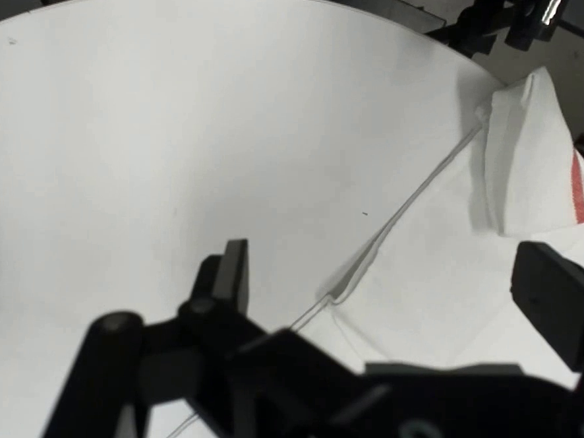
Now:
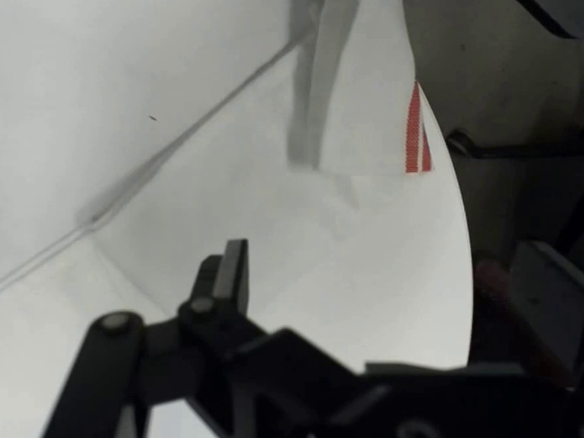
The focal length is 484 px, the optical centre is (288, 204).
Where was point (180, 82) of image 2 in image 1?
[386, 186]
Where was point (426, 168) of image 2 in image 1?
out of view
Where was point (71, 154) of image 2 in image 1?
[314, 251]
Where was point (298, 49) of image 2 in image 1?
[471, 144]
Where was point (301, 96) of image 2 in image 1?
[479, 178]
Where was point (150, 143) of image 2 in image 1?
[368, 233]
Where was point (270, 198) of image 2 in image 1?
[462, 260]
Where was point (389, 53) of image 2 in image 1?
[553, 138]
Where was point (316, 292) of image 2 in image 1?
[509, 330]
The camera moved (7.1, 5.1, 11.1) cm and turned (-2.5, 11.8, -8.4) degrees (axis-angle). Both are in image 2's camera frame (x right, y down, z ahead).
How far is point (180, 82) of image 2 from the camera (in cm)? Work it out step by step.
Same point in image 1: (386, 186)
Lens distortion: small
Corrected for the turn = (386, 186) rotated by (2.5, -11.8, 8.4) degrees = (289, 172)
Parallax in x = 289 - 180 = 109 px
Pixels from centre = 289 - 288 = 1 px
Depth = (focal length × move right - pixels from centre × move ahead) / parallax = (484 × 7.1 - 1 × 11.1) / 109 = (3436.4 - 11.1) / 109 = 3425.3 / 109 = 31.4 cm
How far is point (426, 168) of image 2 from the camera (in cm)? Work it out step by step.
Same point in image 1: out of view, so can't triangulate
Depth ≈ 36.4 cm
